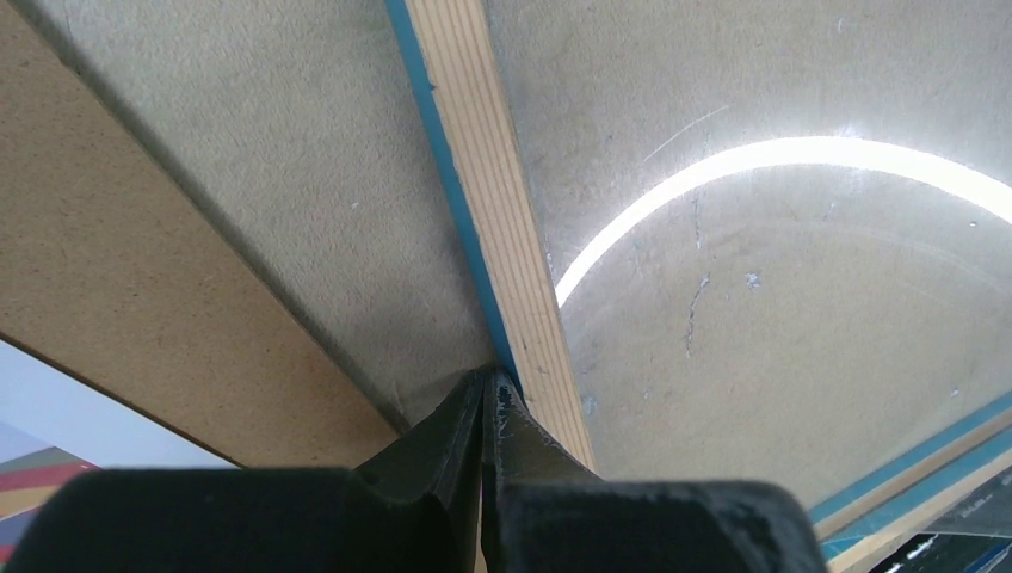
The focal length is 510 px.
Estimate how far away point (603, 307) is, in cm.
15.7
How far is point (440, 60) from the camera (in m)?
0.10
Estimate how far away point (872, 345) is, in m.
0.21
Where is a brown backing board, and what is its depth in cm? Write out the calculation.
Location: (135, 301)
Edge pixels: (45, 357), (201, 217)
Apparent size = sqrt((201 - 45)**2 + (357 - 217)**2) = 210 px
Actual size ~ 4.3 cm
Distance from the camera = focal length * actual size / apparent size = 510 * 4.3 / 210 = 10.4 cm
